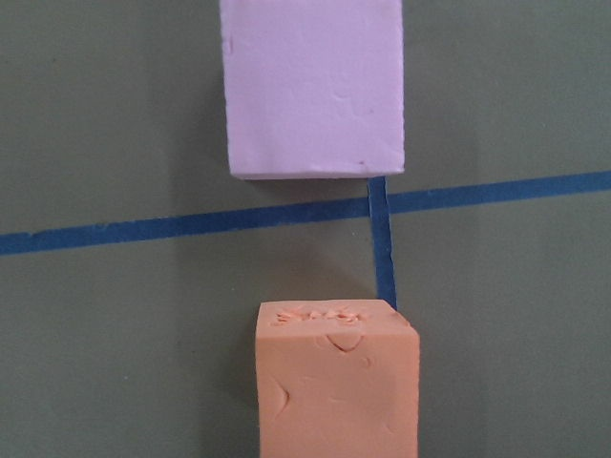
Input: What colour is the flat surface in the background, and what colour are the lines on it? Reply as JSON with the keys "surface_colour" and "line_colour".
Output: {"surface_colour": "grey", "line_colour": "blue"}
Input: Do you think point (186, 34) or the orange block at (336, 383) is closer to the camera? Answer in a sentence.
Output: Of point (186, 34) and the orange block at (336, 383), the camera is closer to the orange block at (336, 383).
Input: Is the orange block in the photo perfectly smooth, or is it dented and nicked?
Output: The orange block is dented and nicked.
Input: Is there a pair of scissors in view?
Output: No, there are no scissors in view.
Input: what depth is the pink block at (309, 86) at
(Unit: centimetres) Answer in a sentence.
Output: Relative to the camera, the pink block at (309, 86) sits at a depth of 15.1 cm.
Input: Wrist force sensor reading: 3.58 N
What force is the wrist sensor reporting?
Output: The wrist sensor is reporting a force of 3.58 N.
